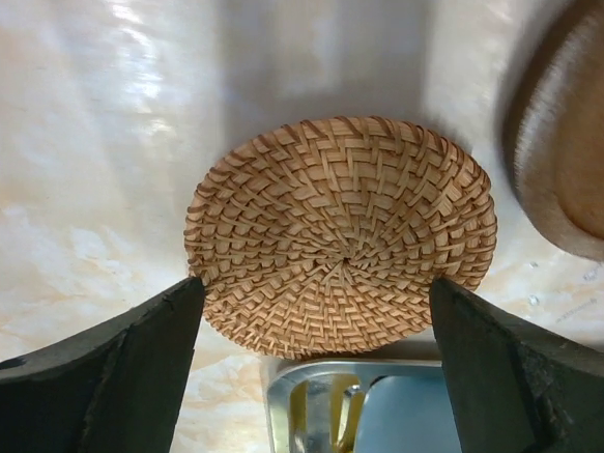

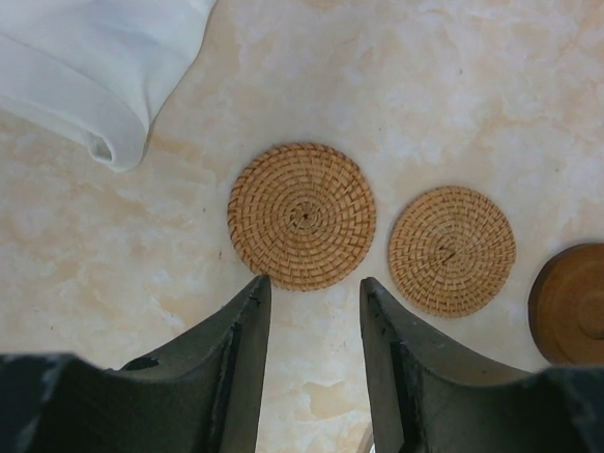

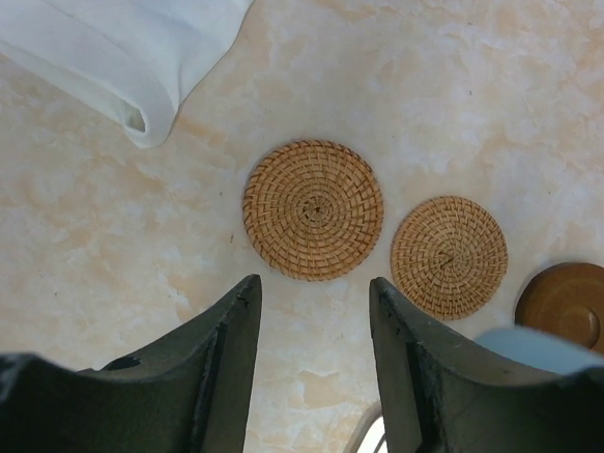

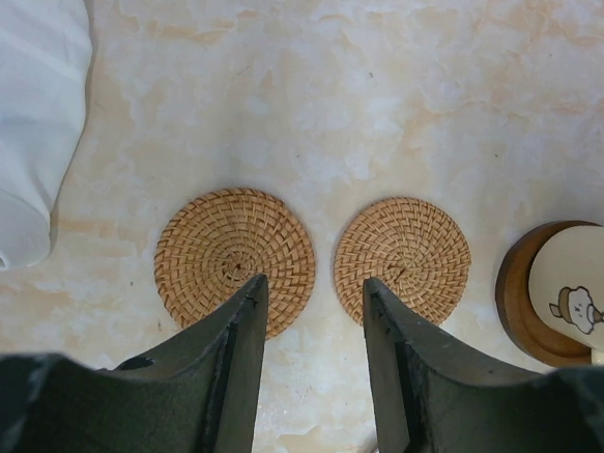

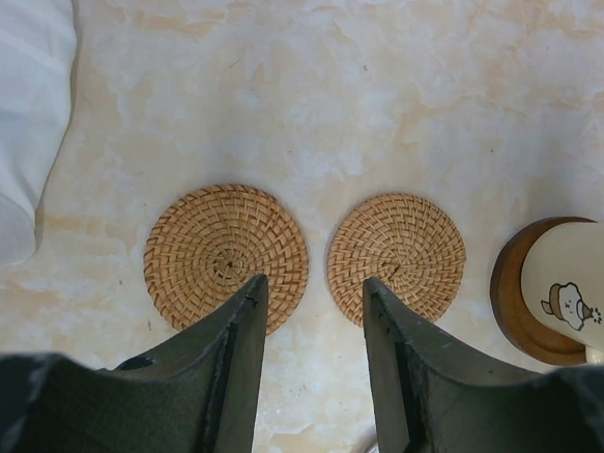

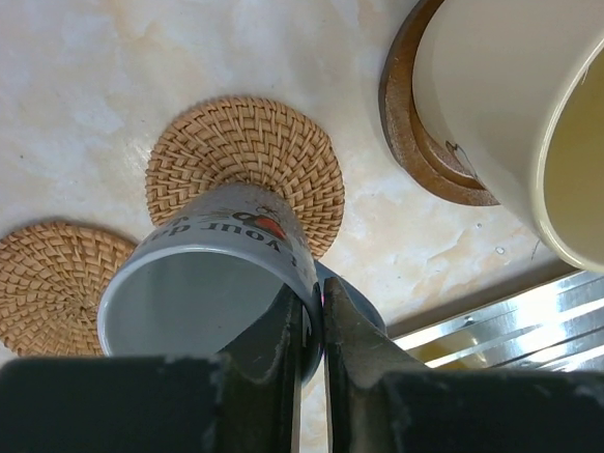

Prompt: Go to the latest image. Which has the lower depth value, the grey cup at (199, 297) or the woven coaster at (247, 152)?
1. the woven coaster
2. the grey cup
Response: 2

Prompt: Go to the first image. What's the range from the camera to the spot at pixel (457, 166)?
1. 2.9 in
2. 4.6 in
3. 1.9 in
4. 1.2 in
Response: 2

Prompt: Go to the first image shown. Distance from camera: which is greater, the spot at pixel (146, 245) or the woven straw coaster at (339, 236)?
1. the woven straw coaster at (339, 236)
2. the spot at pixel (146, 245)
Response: 2

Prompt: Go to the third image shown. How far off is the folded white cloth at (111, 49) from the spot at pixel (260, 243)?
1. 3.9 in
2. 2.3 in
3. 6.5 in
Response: 3

